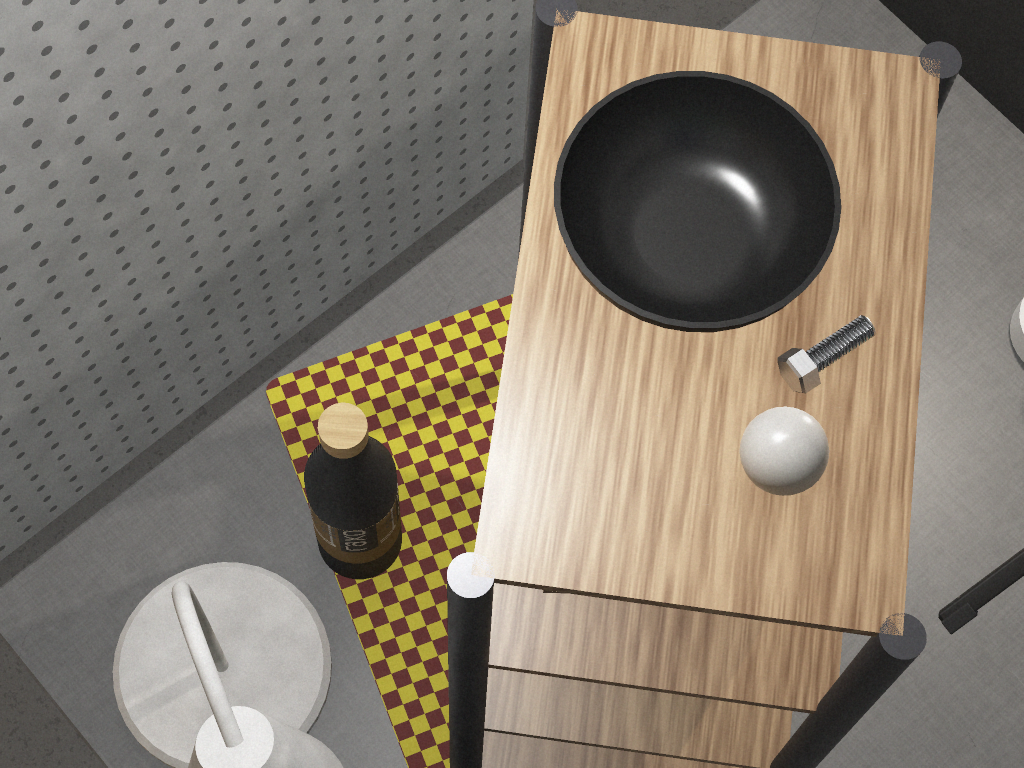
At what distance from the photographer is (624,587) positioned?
2.861 feet

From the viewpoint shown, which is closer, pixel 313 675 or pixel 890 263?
pixel 890 263

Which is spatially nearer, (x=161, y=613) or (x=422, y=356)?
(x=161, y=613)

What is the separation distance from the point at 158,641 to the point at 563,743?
0.940 feet

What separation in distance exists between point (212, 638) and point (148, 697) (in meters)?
0.108

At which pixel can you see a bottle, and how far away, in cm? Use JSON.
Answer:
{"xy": [353, 495], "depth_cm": 123.6}

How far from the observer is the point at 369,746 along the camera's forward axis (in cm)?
134.0

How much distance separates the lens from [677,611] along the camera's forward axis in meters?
1.037

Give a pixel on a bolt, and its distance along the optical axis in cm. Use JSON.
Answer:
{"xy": [822, 355], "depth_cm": 90.1}

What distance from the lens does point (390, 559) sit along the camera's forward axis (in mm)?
1373

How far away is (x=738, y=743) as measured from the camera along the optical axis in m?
1.176

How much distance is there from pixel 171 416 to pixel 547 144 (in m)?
1.440

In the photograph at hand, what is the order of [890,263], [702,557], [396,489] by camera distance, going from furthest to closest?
[396,489] > [890,263] > [702,557]

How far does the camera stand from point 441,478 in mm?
1412

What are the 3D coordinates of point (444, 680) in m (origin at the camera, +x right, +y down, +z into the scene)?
(-0.047, 0.206, 1.358)

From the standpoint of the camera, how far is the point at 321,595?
1.378m

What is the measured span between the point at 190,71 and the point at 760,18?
0.523 m

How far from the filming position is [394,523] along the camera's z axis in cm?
131.7

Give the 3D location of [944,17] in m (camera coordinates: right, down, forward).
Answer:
(0.335, -0.284, 1.514)
